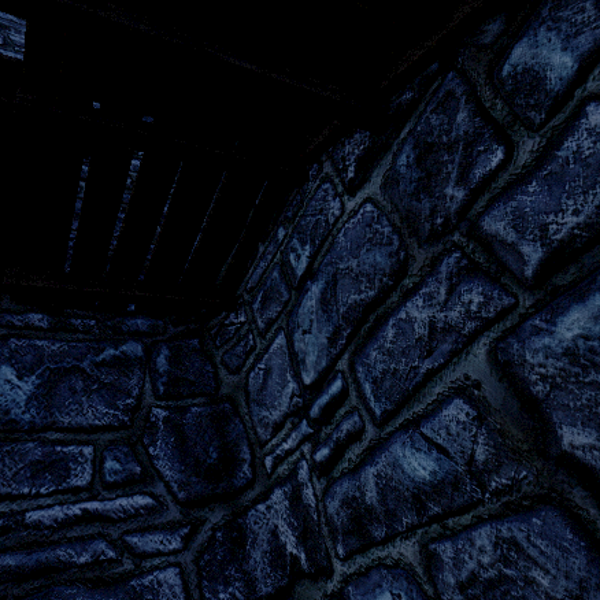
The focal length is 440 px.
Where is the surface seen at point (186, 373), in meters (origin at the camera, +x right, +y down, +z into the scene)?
(-0.98, 0.61, 3.78)

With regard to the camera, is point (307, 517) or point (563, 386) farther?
point (307, 517)

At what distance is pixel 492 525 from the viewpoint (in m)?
1.66

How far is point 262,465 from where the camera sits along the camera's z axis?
3.13 meters

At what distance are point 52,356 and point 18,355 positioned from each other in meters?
0.23

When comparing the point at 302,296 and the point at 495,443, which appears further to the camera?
the point at 302,296

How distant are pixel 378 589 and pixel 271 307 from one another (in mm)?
1738

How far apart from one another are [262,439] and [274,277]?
114 cm

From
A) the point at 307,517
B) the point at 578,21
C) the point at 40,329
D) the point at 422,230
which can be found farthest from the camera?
the point at 40,329

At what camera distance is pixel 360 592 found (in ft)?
7.24

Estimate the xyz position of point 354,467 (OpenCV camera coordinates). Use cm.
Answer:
(26, 83, 231)

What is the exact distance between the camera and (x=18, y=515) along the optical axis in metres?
2.65

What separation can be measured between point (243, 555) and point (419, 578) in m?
1.49

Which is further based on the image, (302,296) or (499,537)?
(302,296)

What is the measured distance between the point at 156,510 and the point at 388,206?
249 centimetres

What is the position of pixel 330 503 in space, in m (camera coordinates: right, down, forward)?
(0.15, 1.06, 2.45)

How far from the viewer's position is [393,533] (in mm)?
2052

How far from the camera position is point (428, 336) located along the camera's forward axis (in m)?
1.95

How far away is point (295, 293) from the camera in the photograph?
9.63 ft

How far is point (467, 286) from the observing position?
1792 millimetres

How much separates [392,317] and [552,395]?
0.77 m

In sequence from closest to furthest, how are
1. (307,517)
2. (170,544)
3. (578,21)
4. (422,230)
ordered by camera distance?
(578,21)
(422,230)
(307,517)
(170,544)

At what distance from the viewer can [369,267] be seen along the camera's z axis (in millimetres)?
2310
